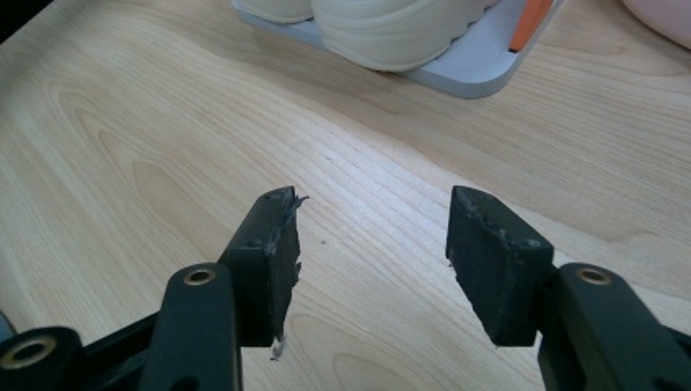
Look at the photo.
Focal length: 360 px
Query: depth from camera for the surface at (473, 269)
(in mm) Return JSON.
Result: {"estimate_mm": 87}
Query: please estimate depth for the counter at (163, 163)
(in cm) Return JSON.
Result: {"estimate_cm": 25.2}
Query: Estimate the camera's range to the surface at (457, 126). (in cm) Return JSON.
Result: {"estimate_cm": 20.2}
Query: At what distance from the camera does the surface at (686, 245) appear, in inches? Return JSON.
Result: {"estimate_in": 5.8}
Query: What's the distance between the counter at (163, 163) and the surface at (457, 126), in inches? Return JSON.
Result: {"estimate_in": 7.9}
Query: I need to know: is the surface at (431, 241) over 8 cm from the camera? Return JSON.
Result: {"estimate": true}
